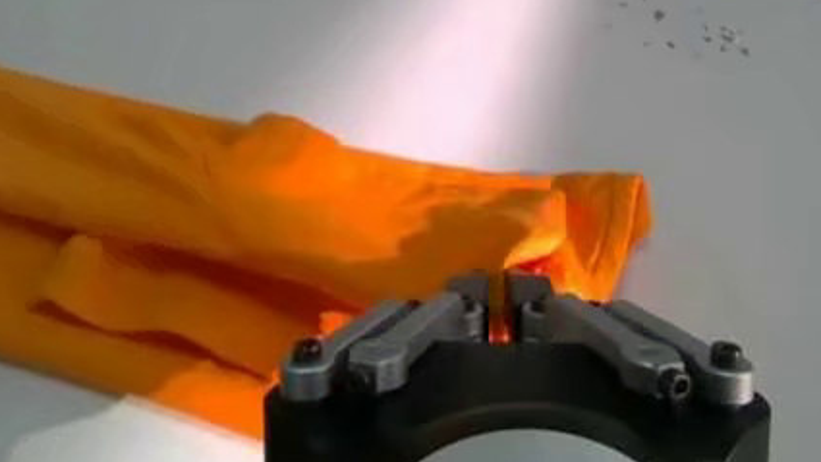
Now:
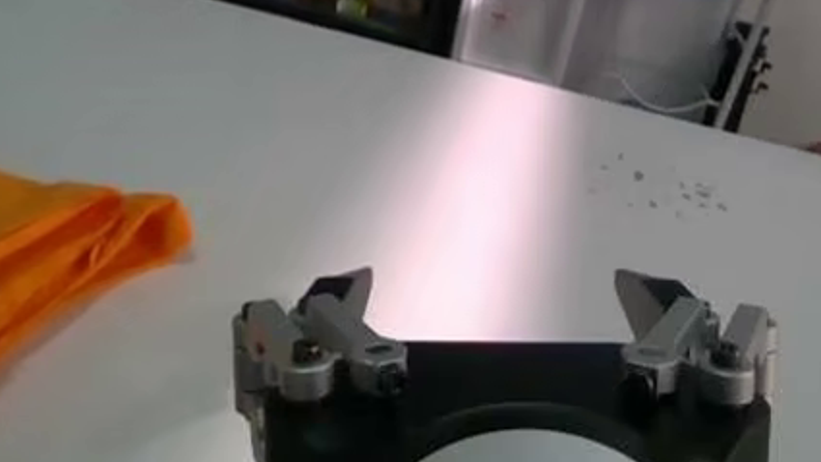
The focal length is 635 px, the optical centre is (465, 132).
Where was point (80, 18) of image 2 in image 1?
out of view
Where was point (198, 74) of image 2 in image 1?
out of view
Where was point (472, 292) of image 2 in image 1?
[466, 120]
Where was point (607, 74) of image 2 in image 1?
out of view
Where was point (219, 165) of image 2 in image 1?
out of view
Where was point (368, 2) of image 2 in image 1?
out of view
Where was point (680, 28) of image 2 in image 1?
out of view
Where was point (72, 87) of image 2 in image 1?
out of view
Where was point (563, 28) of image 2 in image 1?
out of view
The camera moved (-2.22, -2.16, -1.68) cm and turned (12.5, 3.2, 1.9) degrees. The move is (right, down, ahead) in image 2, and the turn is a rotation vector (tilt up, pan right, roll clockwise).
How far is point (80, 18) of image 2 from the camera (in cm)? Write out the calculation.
Match in image 1: out of view, so can't triangulate
Depth by eye ≈ 60.1 cm
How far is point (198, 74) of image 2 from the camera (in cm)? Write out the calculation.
Match in image 1: out of view, so can't triangulate
Depth by eye ≈ 54.3 cm
